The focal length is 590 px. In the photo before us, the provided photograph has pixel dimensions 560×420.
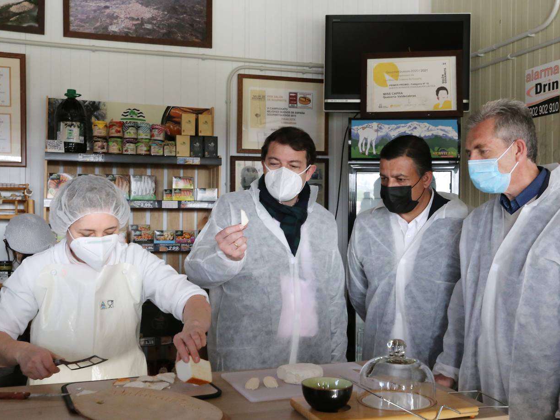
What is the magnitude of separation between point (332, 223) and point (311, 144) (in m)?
0.38

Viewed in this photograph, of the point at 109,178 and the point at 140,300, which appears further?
the point at 109,178

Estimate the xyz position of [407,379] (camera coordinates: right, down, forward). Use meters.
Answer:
(0.33, 0.44, 1.51)

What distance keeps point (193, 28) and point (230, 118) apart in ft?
2.44

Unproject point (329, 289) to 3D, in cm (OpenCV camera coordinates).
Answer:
(22, 35, 262)

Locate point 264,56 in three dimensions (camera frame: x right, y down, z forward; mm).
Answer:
(-126, -1243, 4733)

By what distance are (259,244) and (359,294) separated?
61cm

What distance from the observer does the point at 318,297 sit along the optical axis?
8.42 feet

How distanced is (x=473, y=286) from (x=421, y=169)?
0.67 m

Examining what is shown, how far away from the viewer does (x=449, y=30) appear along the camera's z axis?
4251mm

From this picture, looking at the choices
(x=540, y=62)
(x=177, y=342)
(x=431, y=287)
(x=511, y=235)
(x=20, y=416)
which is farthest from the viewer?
(x=540, y=62)

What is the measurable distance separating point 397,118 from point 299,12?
1.38m

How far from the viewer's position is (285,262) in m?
2.53

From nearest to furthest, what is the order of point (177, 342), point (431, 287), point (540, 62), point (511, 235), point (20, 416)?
point (20, 416)
point (177, 342)
point (511, 235)
point (431, 287)
point (540, 62)

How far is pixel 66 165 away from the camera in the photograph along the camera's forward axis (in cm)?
423

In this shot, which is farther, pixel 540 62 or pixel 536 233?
pixel 540 62

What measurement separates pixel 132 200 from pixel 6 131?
101cm

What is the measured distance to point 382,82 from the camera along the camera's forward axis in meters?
4.11

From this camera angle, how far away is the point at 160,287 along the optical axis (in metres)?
2.11

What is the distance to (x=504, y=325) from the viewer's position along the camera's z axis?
201cm

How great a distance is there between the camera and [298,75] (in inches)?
190

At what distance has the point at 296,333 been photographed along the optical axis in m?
2.51

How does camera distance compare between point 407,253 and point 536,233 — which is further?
point 407,253
